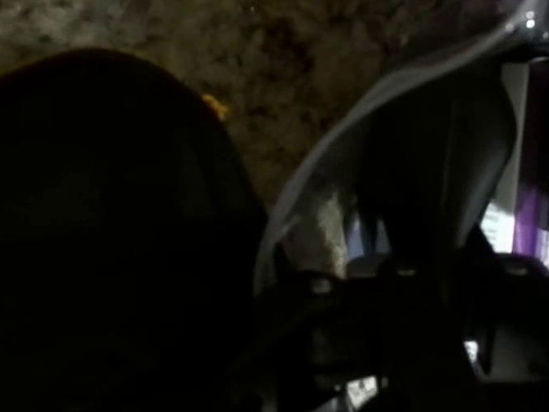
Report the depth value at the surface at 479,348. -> Approximately 13.2 cm.
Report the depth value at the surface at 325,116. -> Approximately 19.5 cm.
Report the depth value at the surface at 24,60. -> Approximately 14.5 cm.
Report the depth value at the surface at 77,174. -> Approximately 10.8 cm.
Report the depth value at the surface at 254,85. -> Approximately 17.8 cm.
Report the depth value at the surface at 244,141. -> Approximately 18.1 cm.
